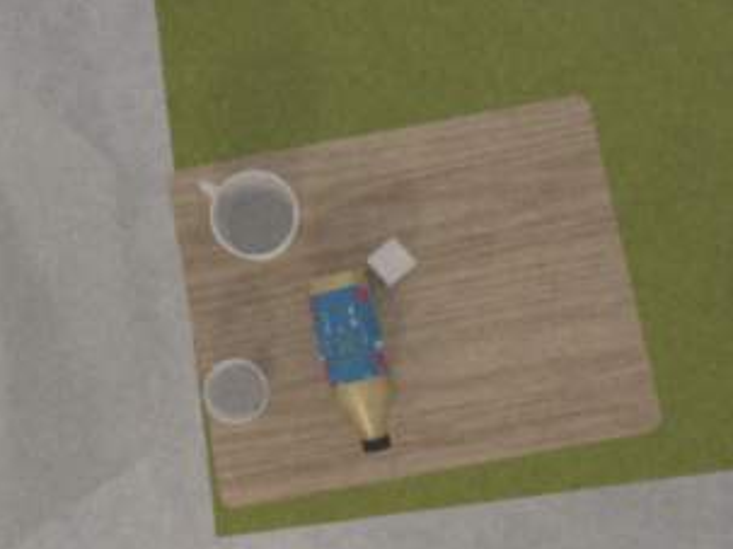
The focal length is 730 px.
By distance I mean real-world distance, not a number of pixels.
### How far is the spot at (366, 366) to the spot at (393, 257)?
12.2 centimetres

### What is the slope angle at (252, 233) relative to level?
0 degrees

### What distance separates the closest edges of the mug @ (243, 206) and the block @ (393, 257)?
8.2 centimetres

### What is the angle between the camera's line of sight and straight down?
6 degrees

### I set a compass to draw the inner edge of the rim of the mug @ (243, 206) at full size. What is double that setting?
8.5 centimetres

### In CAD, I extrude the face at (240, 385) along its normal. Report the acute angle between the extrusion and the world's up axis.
0 degrees

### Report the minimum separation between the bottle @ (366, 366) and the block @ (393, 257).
0.8 centimetres

